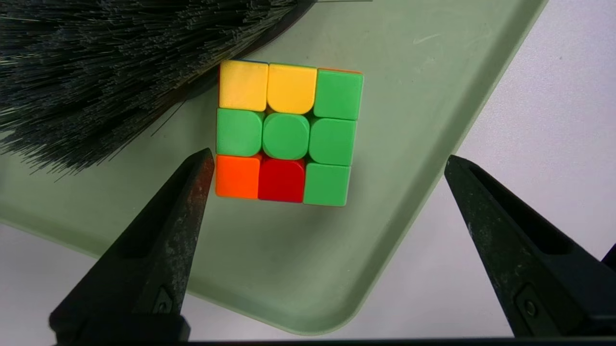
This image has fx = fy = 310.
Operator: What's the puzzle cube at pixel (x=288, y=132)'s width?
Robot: 54 mm.
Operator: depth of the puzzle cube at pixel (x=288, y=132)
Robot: 123 mm.
